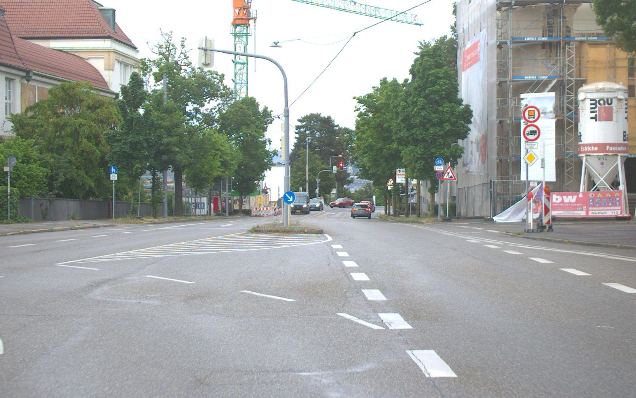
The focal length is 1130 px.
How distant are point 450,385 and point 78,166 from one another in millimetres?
56249

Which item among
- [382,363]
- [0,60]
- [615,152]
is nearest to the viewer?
[382,363]

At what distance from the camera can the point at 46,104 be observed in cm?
6577

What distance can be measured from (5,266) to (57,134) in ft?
147

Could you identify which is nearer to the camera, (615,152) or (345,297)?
(345,297)

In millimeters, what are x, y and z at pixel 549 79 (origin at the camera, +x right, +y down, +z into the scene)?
(12361, -6069, 60160)

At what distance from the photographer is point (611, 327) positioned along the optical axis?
11.9 meters

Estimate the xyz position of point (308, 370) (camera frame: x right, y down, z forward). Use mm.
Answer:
(-63, 1402, 9114)

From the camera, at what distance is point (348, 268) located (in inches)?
788

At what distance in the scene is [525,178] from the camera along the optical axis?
202 feet

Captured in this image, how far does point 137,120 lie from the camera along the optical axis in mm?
61363

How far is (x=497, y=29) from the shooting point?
202ft

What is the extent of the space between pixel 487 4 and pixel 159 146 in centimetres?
2052

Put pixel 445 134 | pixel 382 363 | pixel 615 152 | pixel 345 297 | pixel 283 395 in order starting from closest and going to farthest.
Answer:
pixel 283 395 < pixel 382 363 < pixel 345 297 < pixel 615 152 < pixel 445 134

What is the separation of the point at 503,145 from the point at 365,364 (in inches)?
2026

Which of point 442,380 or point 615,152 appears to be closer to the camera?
point 442,380

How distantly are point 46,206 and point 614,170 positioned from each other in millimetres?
27195

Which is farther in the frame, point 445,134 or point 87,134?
point 87,134

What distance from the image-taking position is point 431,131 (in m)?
59.4

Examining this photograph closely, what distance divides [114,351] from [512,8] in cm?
5539

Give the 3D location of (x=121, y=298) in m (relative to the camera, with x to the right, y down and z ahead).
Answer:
(-2.49, 1.32, 14.54)

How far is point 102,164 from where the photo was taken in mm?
65068

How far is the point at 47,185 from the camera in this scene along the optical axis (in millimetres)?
55555
